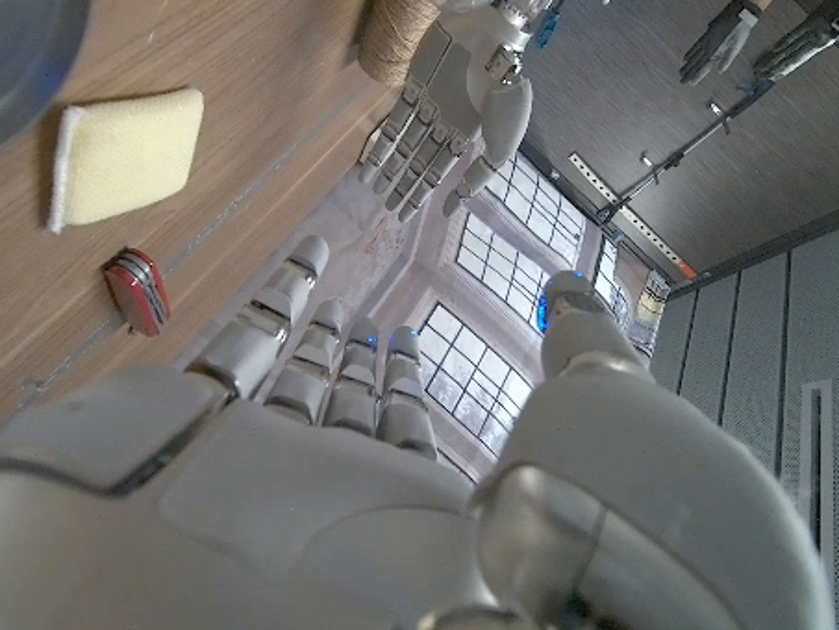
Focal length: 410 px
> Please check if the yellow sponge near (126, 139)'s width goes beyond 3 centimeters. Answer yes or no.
yes
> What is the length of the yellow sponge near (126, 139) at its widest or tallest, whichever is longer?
94 millimeters
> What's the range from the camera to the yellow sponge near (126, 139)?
240 millimeters
